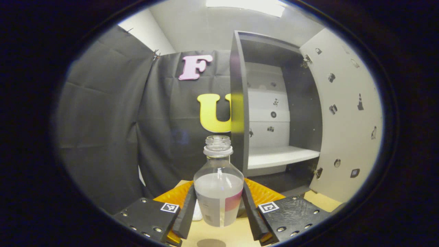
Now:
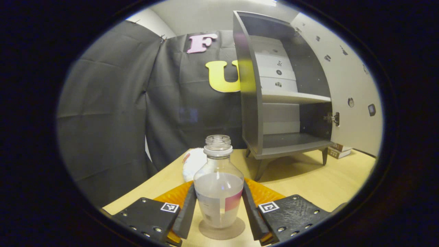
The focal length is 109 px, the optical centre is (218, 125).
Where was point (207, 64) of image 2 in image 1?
[199, 97]
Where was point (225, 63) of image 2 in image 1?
[218, 97]
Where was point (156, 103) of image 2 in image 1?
[147, 136]
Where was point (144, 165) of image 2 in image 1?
[140, 193]
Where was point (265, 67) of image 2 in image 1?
[260, 108]
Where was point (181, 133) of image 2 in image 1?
[173, 167]
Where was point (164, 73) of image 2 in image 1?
[154, 103]
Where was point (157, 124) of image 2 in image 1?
[149, 157]
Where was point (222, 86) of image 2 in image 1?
[213, 126]
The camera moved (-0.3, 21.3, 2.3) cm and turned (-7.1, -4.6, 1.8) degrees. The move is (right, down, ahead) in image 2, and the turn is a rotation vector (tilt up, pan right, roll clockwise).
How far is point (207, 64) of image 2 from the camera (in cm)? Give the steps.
Same point in image 1: (199, 97)
Lens distortion: too large to triangulate
Depth by eye ≈ 71.9 cm
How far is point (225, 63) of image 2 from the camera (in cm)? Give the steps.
Same point in image 1: (218, 97)
Lens distortion: too large to triangulate
Depth by eye ≈ 70.7 cm
